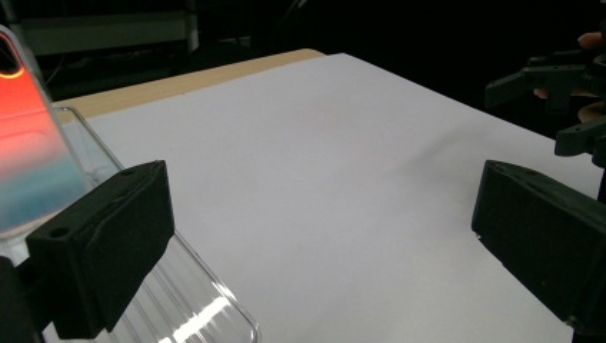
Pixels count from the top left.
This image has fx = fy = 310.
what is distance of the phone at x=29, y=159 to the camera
9.8 in.

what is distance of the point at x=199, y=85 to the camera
20.4 in.

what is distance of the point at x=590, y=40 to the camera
11.8 in.

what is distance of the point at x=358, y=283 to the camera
10.0 in.

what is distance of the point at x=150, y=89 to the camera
19.1 in.

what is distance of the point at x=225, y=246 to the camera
10.3 in.

